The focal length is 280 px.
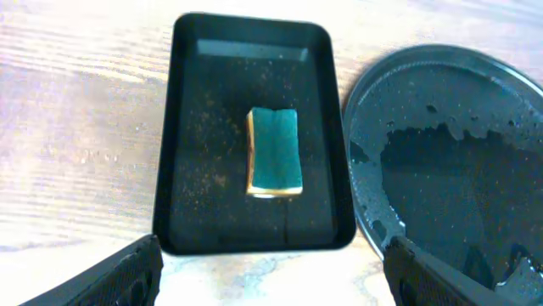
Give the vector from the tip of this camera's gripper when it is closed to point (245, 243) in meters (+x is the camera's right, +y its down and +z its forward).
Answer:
(-0.027, 0.057, 0.183)

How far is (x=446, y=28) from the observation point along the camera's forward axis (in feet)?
1.430

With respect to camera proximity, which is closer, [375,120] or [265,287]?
[265,287]

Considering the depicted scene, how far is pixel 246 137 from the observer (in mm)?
319

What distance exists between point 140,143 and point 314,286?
0.778 ft

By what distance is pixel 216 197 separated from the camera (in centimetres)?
29.0

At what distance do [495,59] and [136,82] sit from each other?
0.496m

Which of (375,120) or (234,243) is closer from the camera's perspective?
(234,243)

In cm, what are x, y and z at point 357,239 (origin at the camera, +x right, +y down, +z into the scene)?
(9.1, 9.3, 29.8)

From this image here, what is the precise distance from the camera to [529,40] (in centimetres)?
45.6

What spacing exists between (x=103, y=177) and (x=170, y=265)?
4.51 inches

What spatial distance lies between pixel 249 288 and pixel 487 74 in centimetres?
44.3

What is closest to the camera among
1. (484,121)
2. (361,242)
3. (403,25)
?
(361,242)

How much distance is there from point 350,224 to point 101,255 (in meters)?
0.241

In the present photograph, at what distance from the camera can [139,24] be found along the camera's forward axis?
353 millimetres

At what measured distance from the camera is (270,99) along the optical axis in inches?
13.42

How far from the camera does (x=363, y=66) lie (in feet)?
1.262

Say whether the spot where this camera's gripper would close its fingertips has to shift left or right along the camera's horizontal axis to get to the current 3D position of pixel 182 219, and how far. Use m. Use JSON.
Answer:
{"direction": "left", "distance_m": 0.091}

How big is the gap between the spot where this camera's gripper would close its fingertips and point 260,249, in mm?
192

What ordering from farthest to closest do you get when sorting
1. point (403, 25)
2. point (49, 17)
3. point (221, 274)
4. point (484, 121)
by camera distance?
point (403, 25) → point (484, 121) → point (49, 17) → point (221, 274)

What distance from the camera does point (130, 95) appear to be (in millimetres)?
317

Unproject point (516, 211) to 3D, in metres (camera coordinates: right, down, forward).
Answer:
(0.300, 0.071, 0.337)

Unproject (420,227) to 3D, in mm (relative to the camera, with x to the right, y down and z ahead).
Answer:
(167, 84, 311)

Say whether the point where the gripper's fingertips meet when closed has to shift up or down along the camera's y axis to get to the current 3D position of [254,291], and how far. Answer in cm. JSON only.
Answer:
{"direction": "down", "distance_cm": 10.0}

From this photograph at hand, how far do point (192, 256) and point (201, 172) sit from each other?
0.303 ft

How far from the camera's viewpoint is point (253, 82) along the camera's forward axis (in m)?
0.346

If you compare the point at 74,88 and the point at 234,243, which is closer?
the point at 234,243
